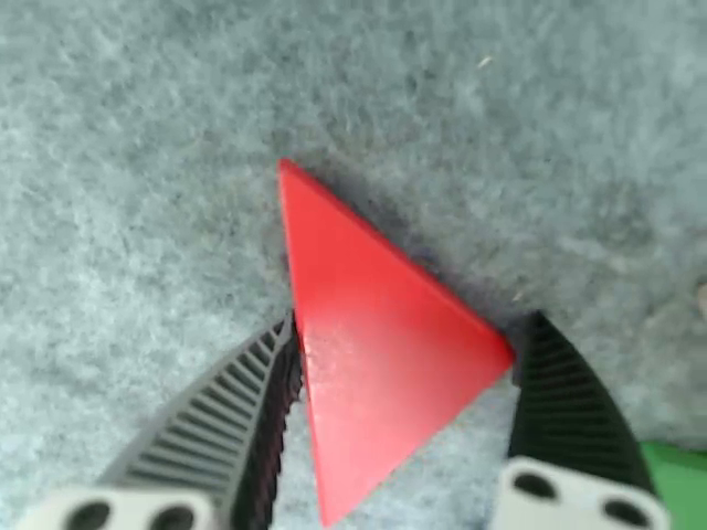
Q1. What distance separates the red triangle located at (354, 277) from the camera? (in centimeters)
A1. around 10.4 centimeters

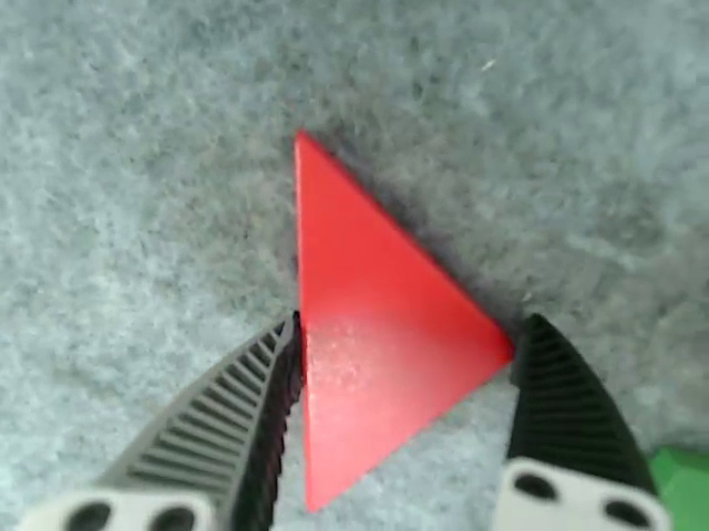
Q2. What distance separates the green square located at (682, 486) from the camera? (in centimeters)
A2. around 12.4 centimeters

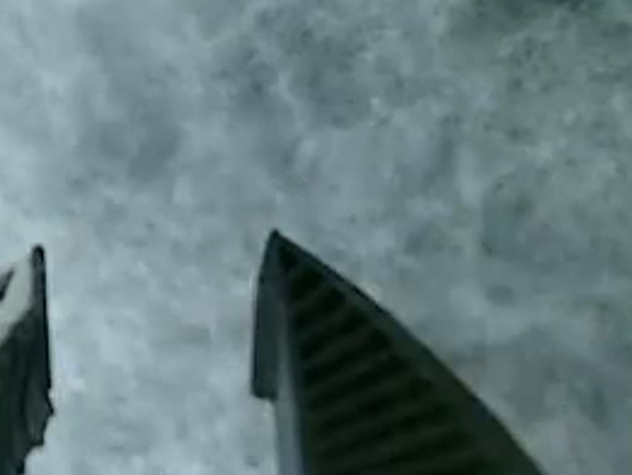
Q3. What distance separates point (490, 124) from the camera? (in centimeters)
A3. around 13.3 centimeters

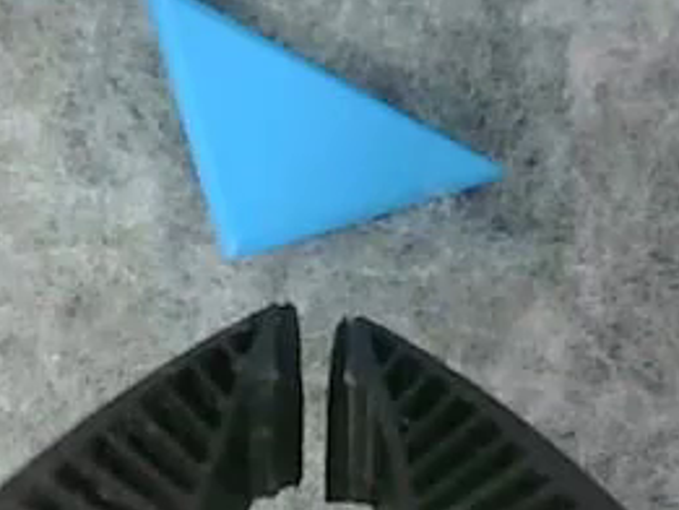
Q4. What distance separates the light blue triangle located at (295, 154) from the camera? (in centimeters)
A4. around 13.6 centimeters

